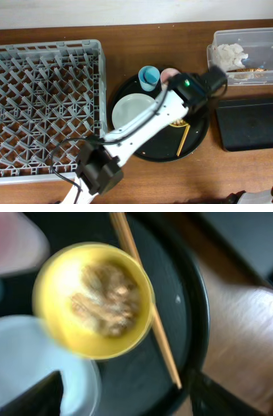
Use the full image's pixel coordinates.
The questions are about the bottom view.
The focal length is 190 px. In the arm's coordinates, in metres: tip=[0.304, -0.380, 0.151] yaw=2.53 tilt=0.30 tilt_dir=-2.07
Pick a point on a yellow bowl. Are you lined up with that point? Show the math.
Yellow bowl: at (59, 297)
Going straight down, the gripper lands at: (129, 325)
Error right in the image ≈ -0.083 m
Error up in the image ≈ 0.033 m
Image right, in the arm's axes = (cos(yaw), sin(yaw)) = (cos(2.53), sin(2.53)) = (-0.819, 0.574)
Image up, in the arm's axes = (-sin(yaw), cos(yaw)) = (-0.574, -0.819)
Move = error right · image right + error up · image up = -0.083 · (-0.819, 0.574) + 0.033 · (-0.574, -0.819) = (0.049, -0.075) m
New position = tip + move = (0.304, -0.380) + (0.049, -0.075) = (0.353, -0.455) m
Length of the move = √(0.049² + (-0.075)²) = 0.090 m
Lined up (within 0.02 m)? 0.090 ≥ 0.02, so no
